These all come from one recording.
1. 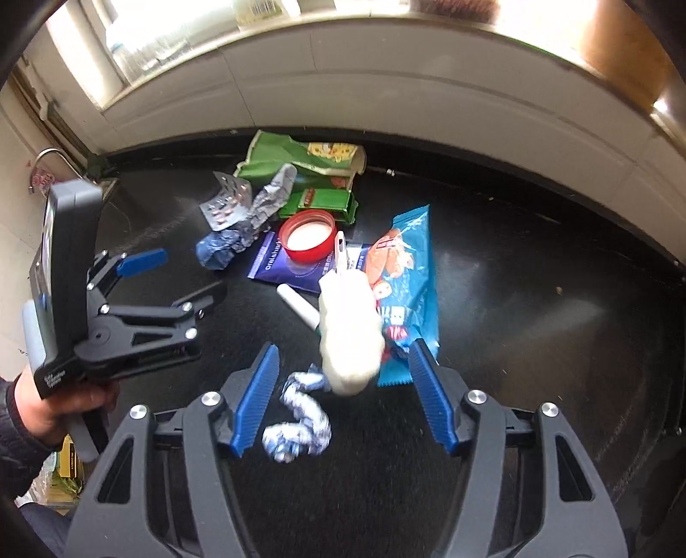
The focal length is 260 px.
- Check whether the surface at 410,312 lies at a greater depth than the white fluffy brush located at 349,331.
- yes
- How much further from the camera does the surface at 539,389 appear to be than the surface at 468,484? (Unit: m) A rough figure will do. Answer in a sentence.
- The surface at 539,389 is farther by 0.12 m.
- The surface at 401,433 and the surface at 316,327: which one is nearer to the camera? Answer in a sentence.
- It's the surface at 401,433.
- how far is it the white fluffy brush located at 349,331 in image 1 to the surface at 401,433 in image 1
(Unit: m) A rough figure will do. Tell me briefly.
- 0.10 m
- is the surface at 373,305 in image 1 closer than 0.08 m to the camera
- no
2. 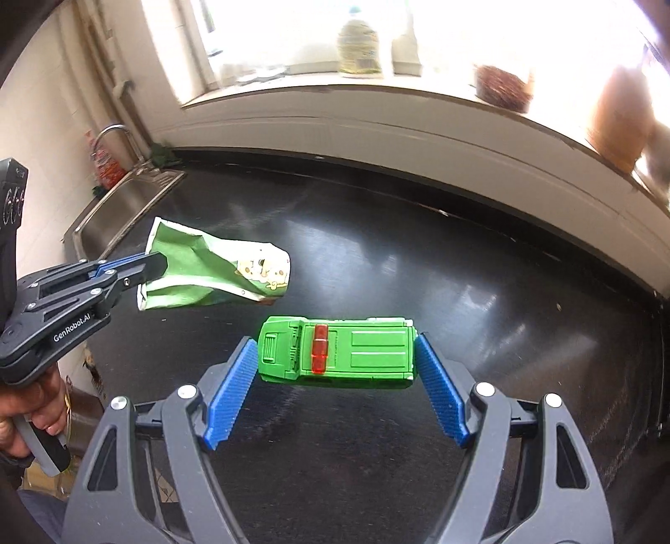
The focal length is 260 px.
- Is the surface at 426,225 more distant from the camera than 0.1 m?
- yes
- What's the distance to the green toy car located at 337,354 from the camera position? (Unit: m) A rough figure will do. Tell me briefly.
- Looks like 0.11 m.
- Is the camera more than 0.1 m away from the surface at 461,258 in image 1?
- yes
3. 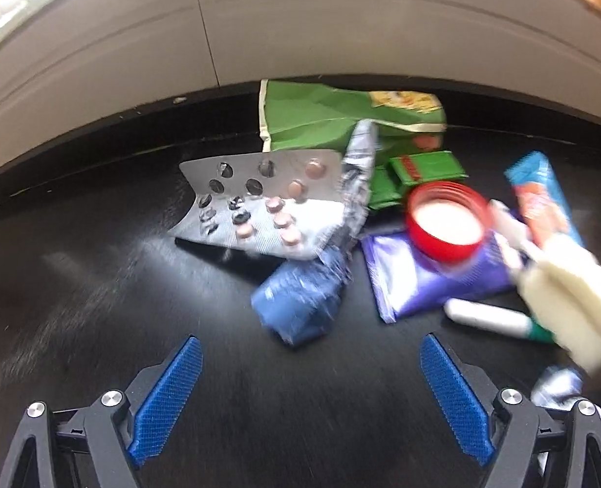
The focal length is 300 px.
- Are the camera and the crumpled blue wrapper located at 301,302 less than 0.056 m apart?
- no
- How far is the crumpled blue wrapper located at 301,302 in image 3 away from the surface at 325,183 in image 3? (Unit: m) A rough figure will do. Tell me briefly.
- About 0.06 m.
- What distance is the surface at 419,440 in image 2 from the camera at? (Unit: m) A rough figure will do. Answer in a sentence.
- I'd say 0.20 m.
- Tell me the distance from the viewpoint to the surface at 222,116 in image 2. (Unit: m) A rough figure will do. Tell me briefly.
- About 0.47 m.
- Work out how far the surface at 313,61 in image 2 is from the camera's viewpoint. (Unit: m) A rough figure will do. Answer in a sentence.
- I'd say 0.37 m.
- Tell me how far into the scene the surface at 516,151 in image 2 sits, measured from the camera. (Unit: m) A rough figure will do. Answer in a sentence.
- It's about 0.24 m away.
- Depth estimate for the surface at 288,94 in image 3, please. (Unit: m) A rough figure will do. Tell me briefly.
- 0.18 m, roughly.
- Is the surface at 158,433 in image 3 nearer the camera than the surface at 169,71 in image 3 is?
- yes
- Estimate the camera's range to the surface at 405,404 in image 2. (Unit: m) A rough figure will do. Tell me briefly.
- Approximately 0.22 m.
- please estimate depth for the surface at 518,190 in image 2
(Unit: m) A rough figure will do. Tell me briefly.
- About 0.28 m.
